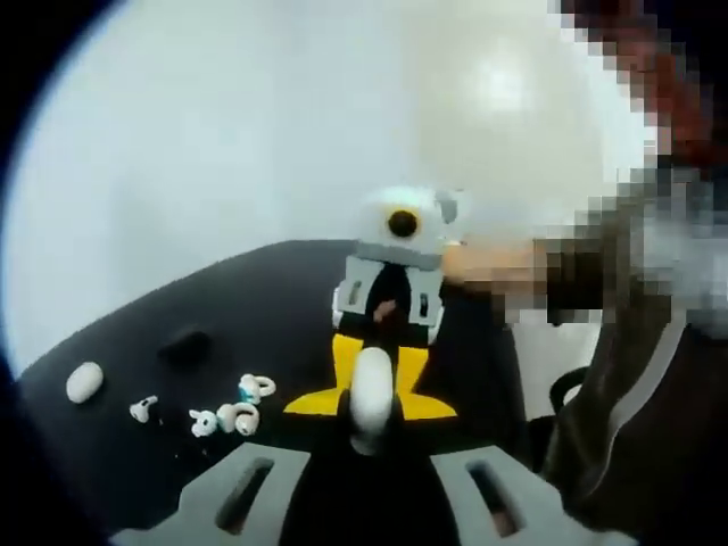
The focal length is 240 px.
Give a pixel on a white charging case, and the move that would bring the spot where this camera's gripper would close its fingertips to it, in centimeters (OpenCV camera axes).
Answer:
(370, 386), offset (0.2, 0.1, -1.5)

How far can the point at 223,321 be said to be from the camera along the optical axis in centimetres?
25.4

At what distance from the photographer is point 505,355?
0.564 feet

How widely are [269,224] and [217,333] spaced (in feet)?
1.96

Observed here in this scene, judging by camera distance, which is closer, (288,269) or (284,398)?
(284,398)

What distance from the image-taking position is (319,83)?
1.823ft

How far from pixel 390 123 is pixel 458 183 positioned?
25.2cm

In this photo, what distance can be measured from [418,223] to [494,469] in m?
0.17

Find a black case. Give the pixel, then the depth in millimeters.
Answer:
[182,345], 173 millimeters

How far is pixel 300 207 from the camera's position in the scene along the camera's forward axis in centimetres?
74.3

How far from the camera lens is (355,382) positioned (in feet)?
0.37

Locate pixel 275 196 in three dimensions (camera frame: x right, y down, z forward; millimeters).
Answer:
(-330, -285, 747)

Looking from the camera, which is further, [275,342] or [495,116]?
[495,116]

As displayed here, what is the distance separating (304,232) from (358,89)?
0.50 meters

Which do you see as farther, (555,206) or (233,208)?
(233,208)

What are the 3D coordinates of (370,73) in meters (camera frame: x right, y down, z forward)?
(-0.006, -0.597, 0.509)

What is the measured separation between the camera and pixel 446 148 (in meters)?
0.55

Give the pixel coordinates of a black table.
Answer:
[137,330]

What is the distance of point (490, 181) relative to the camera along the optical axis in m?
0.55

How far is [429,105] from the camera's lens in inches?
20.21
